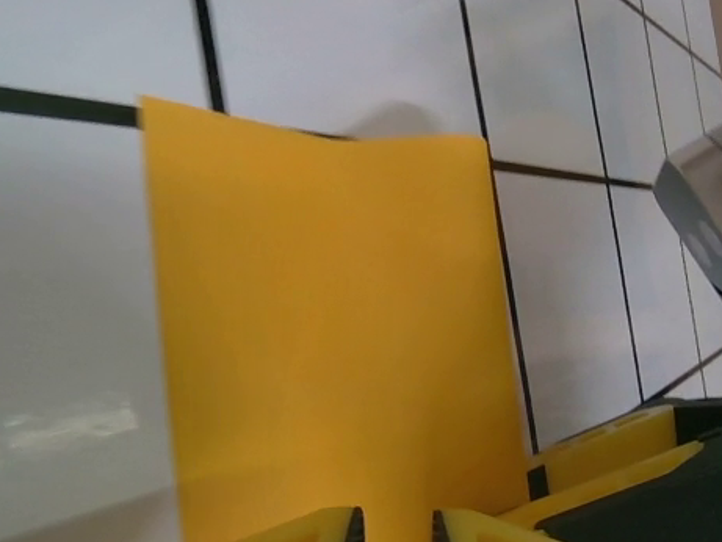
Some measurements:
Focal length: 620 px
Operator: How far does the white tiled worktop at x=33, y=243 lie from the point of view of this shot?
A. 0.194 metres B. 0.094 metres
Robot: B.
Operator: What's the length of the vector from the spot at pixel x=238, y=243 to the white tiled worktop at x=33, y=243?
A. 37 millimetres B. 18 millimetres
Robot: A.
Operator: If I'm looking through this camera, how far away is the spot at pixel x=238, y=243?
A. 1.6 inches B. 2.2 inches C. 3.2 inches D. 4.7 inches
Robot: D.
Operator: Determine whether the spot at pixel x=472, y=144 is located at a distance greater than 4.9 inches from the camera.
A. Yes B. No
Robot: A.
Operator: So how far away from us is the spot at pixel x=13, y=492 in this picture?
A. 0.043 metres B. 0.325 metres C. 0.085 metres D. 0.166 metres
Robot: C.
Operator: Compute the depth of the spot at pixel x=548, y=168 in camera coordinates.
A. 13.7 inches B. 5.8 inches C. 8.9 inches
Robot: C.
